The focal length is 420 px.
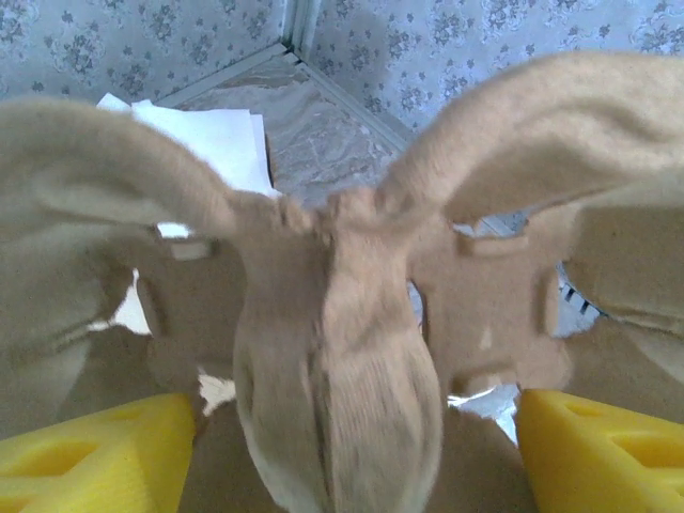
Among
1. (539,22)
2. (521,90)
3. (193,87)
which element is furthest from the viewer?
(193,87)

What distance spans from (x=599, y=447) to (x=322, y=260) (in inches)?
2.05

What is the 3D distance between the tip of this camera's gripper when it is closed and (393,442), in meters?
0.03

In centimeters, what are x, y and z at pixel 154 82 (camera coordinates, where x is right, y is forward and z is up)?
(-28.0, 60.4, 25.3)

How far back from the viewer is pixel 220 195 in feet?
0.20

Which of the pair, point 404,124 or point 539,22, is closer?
point 539,22

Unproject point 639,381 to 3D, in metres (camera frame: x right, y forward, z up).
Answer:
(0.067, 0.095, -0.028)

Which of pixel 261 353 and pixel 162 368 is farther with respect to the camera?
pixel 162 368

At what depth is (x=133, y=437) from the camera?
0.07 m

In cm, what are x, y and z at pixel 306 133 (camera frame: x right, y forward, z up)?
(-6.4, 65.7, 19.4)

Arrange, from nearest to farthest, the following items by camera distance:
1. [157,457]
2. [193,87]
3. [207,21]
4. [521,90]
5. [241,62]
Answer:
[521,90]
[157,457]
[207,21]
[193,87]
[241,62]

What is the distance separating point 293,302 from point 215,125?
1.715 feet

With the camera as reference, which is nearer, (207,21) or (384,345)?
(384,345)

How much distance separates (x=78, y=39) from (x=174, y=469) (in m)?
0.56

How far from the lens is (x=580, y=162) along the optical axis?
6.6cm

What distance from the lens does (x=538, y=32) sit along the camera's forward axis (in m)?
0.52

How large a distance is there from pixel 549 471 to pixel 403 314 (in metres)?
0.05

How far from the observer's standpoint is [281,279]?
0.211ft

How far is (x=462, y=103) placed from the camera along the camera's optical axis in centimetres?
5.8

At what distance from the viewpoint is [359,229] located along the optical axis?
2.39 inches

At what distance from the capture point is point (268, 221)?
0.06 m

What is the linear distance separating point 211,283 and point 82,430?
33 millimetres

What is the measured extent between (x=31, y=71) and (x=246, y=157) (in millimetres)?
247

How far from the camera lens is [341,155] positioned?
654 millimetres

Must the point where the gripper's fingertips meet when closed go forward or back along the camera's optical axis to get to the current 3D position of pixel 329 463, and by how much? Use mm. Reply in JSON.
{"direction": "back", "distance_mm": 32}

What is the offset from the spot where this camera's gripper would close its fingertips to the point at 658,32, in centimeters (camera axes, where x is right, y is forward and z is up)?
(33.5, 35.6, 27.8)

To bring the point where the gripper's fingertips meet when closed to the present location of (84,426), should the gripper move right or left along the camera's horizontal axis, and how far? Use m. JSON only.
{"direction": "left", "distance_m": 0.048}
